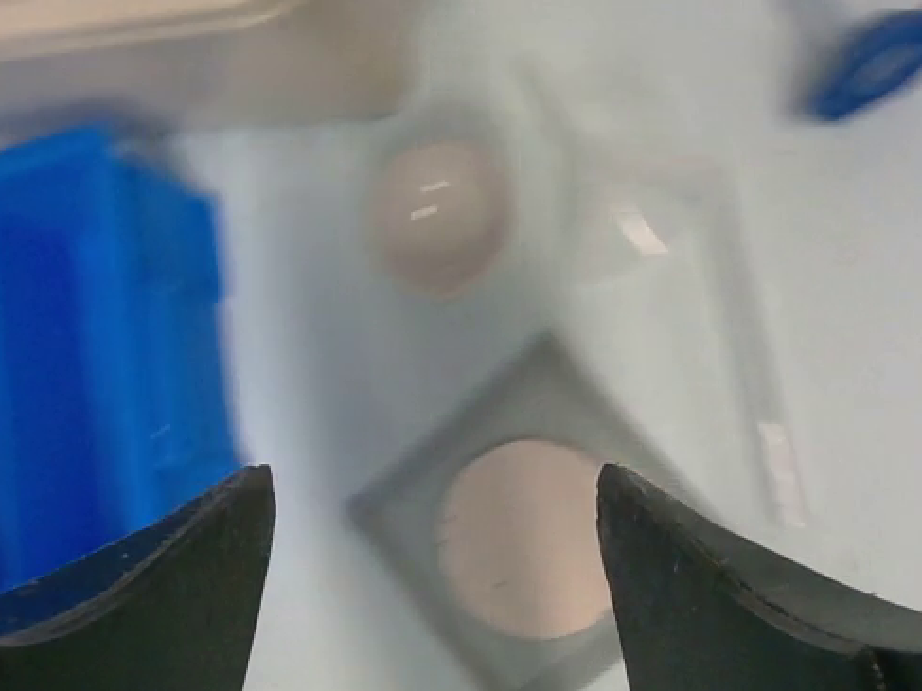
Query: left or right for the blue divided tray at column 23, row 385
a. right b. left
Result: b
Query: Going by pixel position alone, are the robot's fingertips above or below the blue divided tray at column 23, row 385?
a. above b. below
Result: b
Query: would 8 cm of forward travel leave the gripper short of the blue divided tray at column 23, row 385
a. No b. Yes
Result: b
